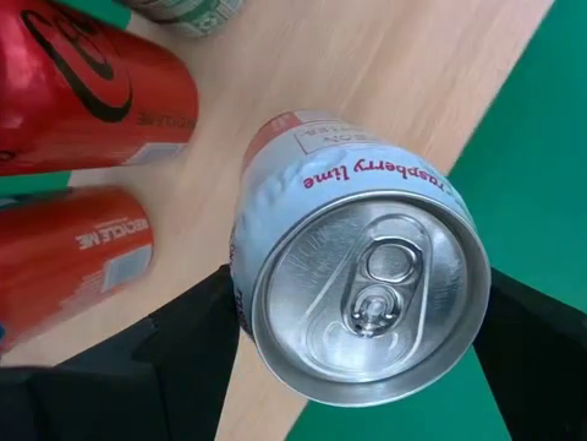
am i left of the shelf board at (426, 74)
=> Yes.
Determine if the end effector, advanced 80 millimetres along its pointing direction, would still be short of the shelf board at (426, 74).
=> Yes.
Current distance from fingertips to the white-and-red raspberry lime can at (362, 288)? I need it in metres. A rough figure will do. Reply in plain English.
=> Distance from the claw tips to the white-and-red raspberry lime can at (362, 288) is estimated at 0.02 metres.
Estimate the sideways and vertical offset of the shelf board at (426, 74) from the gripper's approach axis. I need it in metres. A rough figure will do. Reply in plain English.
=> To center the shelf board at (426, 74) on the tool axis, the gripper moves 0.04 metres right and 0.05 metres up.
